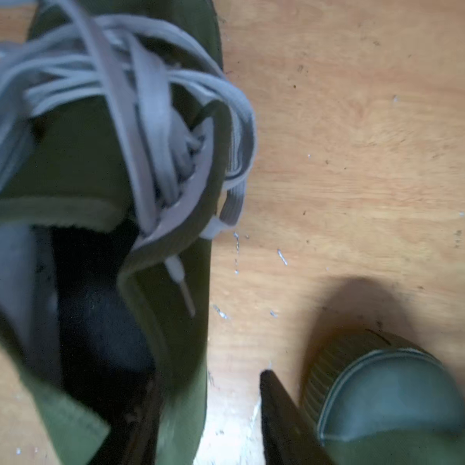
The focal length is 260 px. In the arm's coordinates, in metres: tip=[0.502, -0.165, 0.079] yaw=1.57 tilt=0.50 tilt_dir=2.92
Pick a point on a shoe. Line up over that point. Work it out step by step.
Shoe: pixel (383, 405)
Spot straight below the gripper: (191, 323)
Offset right in the image ≈ 0.097 m
Offset up in the image ≈ -0.033 m
Image right, in the arm's axes = (cos(yaw), sin(yaw)) = (cos(1.57), sin(1.57)) = (0.001, 1.000)
Image up, in the arm's axes = (-sin(yaw), cos(yaw)) = (-1.000, 0.001)
Move = offset right × image right + offset up × image up = 0.097 × (0.001, 1.000) + (-0.033) × (-1.000, 0.001) = (0.033, 0.097) m
Target = tip + move = (0.502, -0.165) + (0.033, 0.097) = (0.535, -0.068) m
Distance to move = √(0.033² + 0.097²) = 0.102 m
Lined up already (within 0.02 m)? 0.102 ≥ 0.02, so no
